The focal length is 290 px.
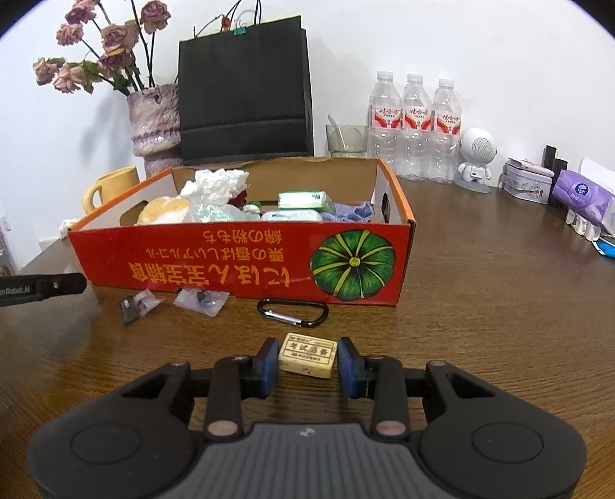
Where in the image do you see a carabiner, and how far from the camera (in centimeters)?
[293, 312], 21.8 centimeters

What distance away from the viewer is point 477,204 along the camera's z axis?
17.02 inches

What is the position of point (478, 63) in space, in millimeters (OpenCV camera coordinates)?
(363, -456, 401)

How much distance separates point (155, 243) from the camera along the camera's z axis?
20.8 centimetres

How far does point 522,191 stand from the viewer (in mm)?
472

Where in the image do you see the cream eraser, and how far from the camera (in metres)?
(308,355), 0.145 metres

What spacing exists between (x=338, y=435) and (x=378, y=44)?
25.34 inches

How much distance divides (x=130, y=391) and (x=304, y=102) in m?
0.48

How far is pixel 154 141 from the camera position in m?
0.48

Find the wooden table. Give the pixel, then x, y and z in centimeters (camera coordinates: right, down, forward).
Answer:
(500, 307), at (16.6, 2.7, 20.7)

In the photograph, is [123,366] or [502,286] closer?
[123,366]

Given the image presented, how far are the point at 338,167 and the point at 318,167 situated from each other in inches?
1.09

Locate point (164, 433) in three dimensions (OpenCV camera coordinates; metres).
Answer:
(-0.031, 0.034, 0.049)

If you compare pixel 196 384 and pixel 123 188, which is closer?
pixel 196 384

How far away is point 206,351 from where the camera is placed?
0.610 feet

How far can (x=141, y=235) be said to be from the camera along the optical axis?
205 mm

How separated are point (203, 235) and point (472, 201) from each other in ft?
1.50

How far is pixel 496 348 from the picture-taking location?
0.17m

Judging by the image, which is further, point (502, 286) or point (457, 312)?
point (502, 286)

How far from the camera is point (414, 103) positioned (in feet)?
1.48
